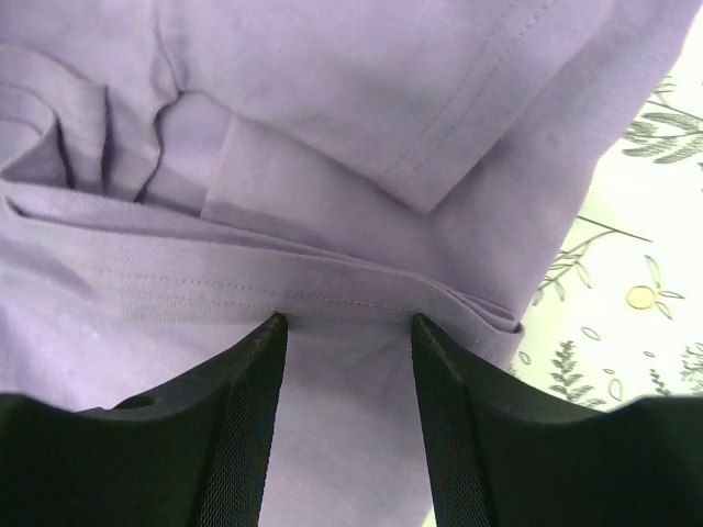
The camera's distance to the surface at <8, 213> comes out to 137 millimetres.
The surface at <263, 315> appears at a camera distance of 153 millimetres.
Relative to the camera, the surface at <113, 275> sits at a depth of 141 millimetres.
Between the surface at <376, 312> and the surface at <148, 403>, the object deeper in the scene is the surface at <376, 312>.
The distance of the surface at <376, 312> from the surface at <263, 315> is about 40 millimetres.
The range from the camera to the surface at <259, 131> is 145 millimetres.
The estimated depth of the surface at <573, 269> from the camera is 140 millimetres.
